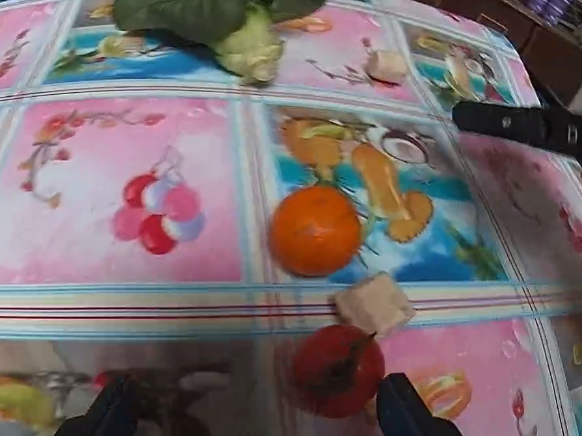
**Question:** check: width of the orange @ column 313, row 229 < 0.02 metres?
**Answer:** no

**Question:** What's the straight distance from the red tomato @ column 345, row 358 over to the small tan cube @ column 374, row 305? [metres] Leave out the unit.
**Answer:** 0.025

